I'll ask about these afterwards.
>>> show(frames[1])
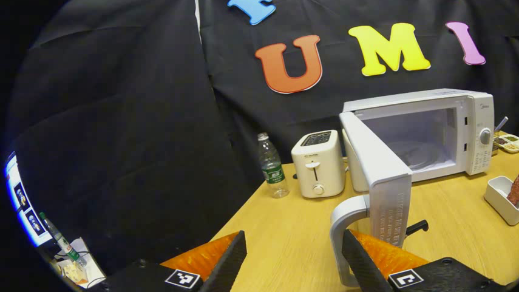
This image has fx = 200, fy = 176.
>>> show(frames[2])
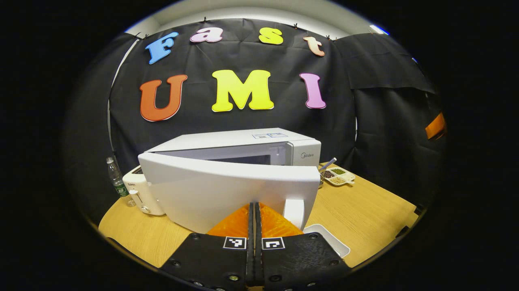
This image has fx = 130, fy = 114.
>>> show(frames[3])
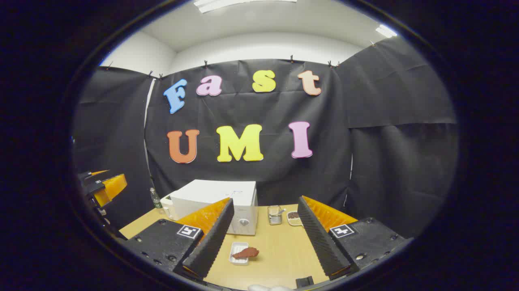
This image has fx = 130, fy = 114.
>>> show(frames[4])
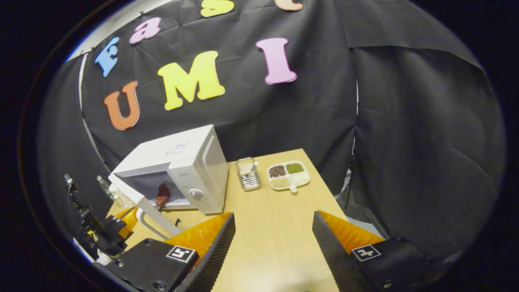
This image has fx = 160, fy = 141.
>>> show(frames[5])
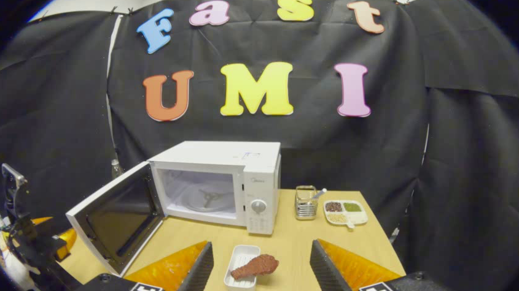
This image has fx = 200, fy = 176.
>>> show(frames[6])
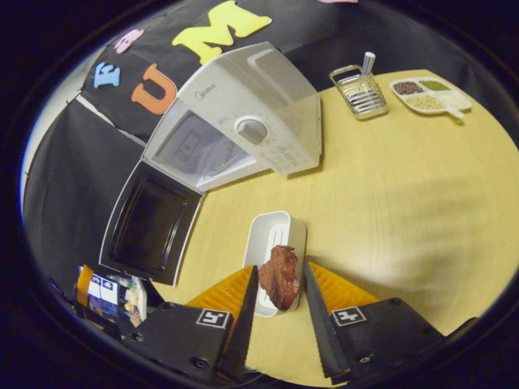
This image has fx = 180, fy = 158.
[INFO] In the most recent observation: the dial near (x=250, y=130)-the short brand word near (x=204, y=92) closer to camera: short brand word
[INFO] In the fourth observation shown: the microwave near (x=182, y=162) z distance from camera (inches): 15.1
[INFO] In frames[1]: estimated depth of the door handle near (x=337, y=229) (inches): 5.4
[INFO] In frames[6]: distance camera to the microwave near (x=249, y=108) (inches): 7.3
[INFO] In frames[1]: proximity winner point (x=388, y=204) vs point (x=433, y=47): point (x=388, y=204)
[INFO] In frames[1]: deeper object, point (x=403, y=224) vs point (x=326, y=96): point (x=326, y=96)
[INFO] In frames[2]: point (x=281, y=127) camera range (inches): 28.4
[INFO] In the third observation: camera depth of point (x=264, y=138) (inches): 37.7
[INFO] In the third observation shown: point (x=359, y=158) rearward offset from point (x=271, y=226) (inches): 7.5
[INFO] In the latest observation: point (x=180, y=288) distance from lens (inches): 15.0
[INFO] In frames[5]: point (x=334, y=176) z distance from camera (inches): 36.8
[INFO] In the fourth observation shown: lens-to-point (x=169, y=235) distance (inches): 15.8
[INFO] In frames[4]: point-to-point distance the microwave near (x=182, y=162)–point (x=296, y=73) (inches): 27.4
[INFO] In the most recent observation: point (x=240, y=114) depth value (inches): 7.6
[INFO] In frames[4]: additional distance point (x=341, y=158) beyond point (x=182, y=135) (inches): 16.0
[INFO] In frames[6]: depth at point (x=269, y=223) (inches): 10.1
